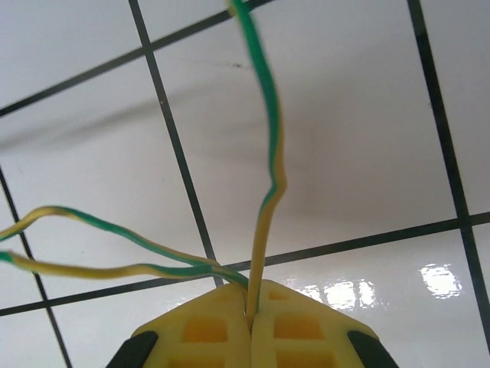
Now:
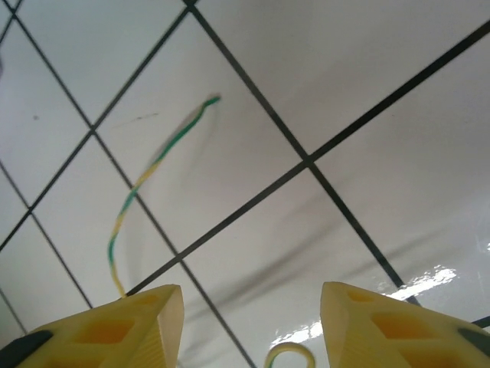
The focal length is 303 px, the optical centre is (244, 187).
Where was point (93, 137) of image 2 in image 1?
[144, 58]
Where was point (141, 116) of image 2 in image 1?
[241, 63]
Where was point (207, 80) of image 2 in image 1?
[372, 60]
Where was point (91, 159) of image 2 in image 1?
[126, 91]
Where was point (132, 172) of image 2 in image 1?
[190, 136]
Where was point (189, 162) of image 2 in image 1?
[290, 158]
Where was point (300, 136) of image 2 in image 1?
[468, 189]
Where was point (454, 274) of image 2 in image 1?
out of view
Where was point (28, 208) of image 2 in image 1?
out of view
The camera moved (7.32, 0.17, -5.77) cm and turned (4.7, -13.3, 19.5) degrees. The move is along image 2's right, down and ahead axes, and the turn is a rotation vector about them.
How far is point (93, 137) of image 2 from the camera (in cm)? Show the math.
Match in image 1: (144, 58)
Lens distortion: small
With the camera's turn undone = (144, 58) rotated by (-4.7, 13.3, -19.5) degrees = (188, 118)
Parallax in x = 188 − 93 = 95 px
Pixels from centre = 188 − 244 = -56 px
Depth = (focal length × move right − pixels from centre × move ahead) ÷ parallax = (303 × 7.32 − (-56) × (-5.77)) ÷ 95 = (2217.96 − 323.12) ÷ 95 = 1894.84 ÷ 95 = 19.9 cm
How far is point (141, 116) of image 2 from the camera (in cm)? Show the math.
Match in image 1: (241, 63)
Lens distortion: small
With the camera's turn undone = (241, 63) rotated by (-4.7, 13.3, -19.5) degrees = (273, 86)
Parallax in x = 273 − 141 = 132 px
Pixels from centre = 273 − 244 = 29 px
Depth = (focal length × move right − pixels from centre × move ahead) ÷ parallax = (303 × 7.32 − 29 × (-5.77)) ÷ 132 = (2217.96 − (-167.33)) ÷ 132 = 2385.29 ÷ 132 = 18.1 cm
